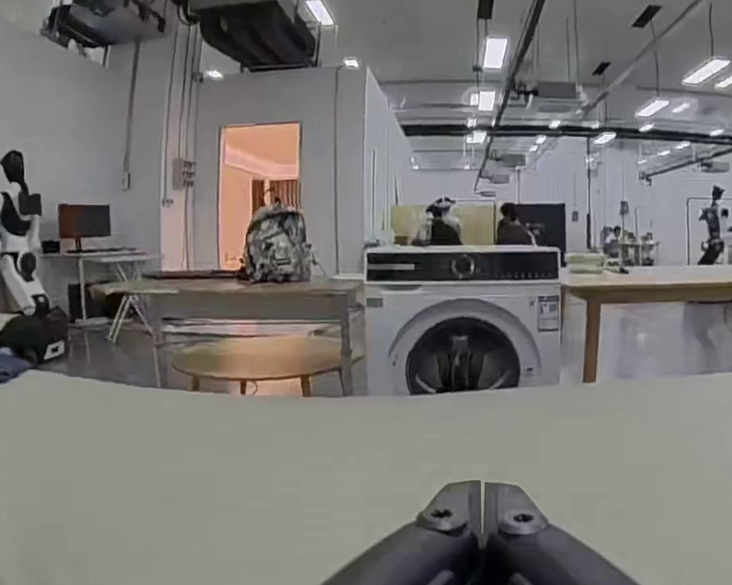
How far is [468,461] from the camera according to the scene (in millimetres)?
716

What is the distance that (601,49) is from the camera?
23.911 ft

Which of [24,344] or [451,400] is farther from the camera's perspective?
[24,344]

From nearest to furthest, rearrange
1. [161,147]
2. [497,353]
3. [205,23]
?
[497,353], [205,23], [161,147]

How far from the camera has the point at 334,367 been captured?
1815 mm

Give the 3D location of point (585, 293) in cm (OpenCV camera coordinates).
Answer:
(64.6, 0.9, 145.3)

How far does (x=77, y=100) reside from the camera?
5323 mm

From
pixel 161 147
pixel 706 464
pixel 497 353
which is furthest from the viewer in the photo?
pixel 161 147

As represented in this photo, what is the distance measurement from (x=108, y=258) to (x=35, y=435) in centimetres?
487.4

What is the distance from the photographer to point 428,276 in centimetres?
149.9

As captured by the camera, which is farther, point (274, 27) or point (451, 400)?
point (274, 27)

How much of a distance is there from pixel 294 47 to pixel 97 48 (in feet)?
8.754

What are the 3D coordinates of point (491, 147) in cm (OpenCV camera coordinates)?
(185.5, -219.5, 752.1)

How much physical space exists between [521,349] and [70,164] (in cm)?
564.6

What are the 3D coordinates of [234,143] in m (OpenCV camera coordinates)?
(-1.855, -1.974, 6.884)

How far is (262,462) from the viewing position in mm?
742

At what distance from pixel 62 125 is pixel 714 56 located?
8655 millimetres

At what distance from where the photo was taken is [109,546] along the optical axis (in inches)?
19.57

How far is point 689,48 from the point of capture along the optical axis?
21.144ft

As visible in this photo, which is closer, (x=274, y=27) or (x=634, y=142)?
(x=274, y=27)

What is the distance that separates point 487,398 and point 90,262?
5.524 m

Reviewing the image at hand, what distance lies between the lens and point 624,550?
17.52 inches

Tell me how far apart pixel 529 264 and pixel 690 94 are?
7.322 metres
